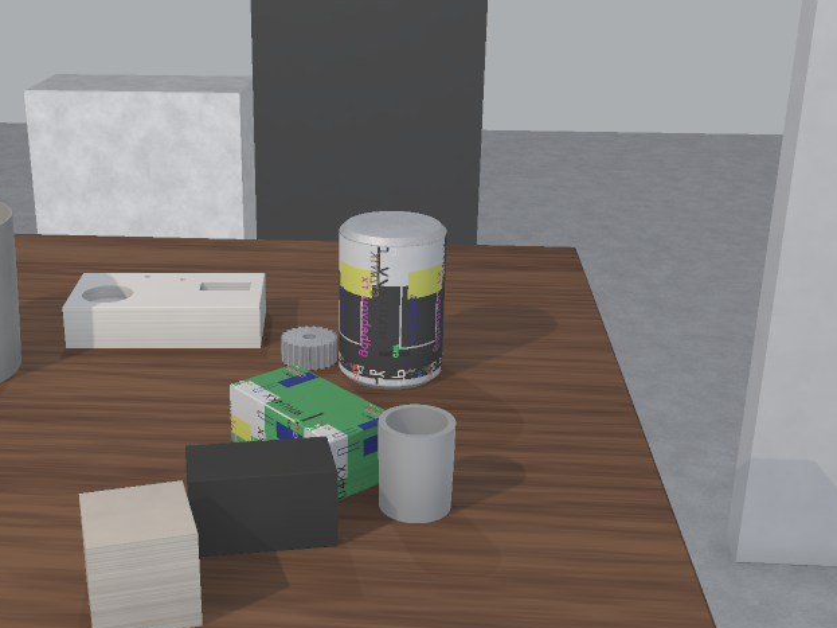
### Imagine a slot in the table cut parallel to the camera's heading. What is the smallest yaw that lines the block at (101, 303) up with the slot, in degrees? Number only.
85

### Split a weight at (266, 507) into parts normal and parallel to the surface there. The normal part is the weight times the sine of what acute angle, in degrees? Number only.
0

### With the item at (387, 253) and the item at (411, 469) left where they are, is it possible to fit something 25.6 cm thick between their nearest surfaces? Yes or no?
no

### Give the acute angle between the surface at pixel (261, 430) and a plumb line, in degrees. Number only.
0

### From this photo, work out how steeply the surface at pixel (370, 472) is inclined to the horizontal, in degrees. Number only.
90

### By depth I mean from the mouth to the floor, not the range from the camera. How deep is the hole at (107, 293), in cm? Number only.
0.9

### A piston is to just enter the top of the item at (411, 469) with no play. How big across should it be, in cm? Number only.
3.5

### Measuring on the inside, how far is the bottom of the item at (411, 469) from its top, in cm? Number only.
4.8

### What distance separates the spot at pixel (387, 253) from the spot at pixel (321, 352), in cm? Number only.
10.6

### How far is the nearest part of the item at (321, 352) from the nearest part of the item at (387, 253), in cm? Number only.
0.5

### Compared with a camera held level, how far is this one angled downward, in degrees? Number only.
21

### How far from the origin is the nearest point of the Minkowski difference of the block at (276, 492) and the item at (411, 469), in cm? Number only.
2.9

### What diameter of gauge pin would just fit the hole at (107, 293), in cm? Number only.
3.9

